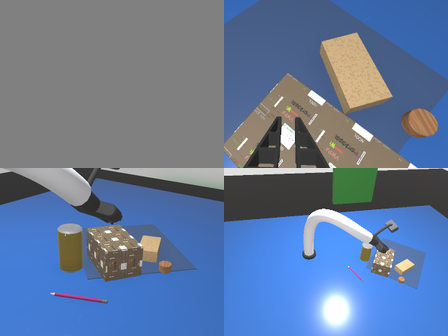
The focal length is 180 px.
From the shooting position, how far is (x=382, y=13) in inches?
14.92

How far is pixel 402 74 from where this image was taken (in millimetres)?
332

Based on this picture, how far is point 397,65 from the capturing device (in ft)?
1.106

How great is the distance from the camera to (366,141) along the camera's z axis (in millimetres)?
196
